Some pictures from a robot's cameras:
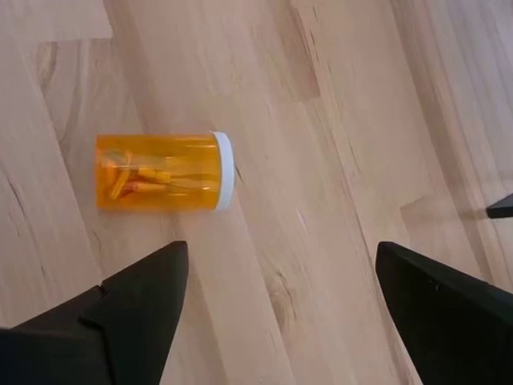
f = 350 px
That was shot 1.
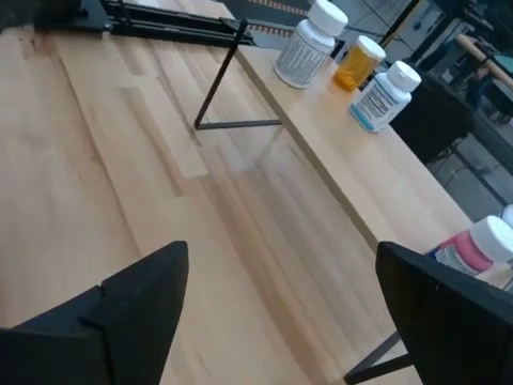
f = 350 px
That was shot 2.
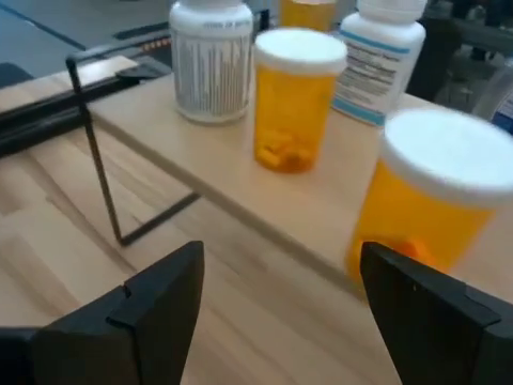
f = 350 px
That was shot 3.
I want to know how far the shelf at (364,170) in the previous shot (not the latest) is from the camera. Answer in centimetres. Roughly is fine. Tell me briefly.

40cm.

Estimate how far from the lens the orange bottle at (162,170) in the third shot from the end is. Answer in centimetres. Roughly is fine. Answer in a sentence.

Its depth is about 18cm.

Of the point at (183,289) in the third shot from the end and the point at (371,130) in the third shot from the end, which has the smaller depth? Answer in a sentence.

The point at (183,289) in the third shot from the end is in front.

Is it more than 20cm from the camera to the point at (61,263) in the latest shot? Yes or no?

Yes

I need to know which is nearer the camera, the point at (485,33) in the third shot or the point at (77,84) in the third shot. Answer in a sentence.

The point at (77,84) in the third shot sits closer.

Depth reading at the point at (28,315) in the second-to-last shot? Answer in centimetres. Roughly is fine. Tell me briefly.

Looks like 29cm.

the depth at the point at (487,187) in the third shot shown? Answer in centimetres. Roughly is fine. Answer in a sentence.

It's 10cm away.

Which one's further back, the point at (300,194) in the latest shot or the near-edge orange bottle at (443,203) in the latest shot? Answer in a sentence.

It's the point at (300,194) in the latest shot.

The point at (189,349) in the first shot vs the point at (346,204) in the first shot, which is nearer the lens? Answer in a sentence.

I'd say the point at (189,349) in the first shot.

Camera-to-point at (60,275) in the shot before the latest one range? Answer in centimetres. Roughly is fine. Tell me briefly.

Approximately 32cm.

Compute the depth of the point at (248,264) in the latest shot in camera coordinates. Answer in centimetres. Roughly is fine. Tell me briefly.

33cm.

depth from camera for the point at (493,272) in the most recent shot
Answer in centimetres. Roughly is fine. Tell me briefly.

Roughly 16cm.

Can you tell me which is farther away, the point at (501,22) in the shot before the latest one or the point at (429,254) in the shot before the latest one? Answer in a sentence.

That's the point at (501,22) in the shot before the latest one.

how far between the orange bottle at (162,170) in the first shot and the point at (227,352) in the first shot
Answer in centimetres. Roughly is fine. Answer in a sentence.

It's about 12cm.

